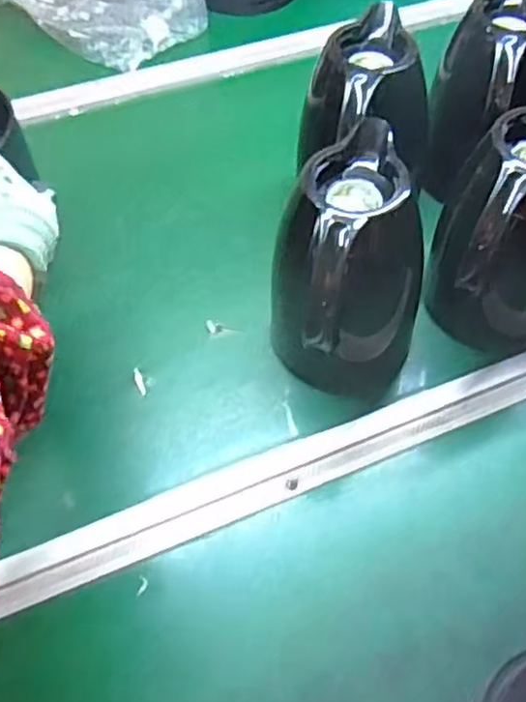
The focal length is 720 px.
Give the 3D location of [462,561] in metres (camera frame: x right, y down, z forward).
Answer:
(0.154, 0.162, 0.555)

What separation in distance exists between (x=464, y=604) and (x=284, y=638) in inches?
5.33

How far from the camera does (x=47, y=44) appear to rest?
104.9cm

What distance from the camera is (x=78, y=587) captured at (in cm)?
54.8

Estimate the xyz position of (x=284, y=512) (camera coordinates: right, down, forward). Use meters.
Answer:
(0.018, 0.128, 0.580)

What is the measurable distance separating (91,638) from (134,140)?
611 mm

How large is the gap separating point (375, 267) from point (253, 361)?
16.7cm

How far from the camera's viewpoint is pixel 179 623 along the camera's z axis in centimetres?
53.5

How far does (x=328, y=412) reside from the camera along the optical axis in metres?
0.64

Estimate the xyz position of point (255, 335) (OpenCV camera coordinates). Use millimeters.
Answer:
(-6, -15, 670)

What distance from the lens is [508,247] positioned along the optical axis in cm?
57.4

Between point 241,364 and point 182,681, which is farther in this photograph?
point 241,364

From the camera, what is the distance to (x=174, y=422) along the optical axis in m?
0.64

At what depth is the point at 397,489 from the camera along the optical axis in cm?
58.8

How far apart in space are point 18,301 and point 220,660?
291 mm

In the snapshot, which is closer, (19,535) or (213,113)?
(19,535)

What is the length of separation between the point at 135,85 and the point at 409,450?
577 millimetres

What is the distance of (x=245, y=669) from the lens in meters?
0.52

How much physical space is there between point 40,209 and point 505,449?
41.6 centimetres

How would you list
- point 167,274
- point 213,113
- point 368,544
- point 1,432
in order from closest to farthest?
point 1,432 < point 368,544 < point 167,274 < point 213,113

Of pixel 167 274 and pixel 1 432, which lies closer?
pixel 1 432

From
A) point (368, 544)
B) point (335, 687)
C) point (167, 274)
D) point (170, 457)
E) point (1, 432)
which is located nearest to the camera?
point (1, 432)

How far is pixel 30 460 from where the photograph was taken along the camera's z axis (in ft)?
2.02
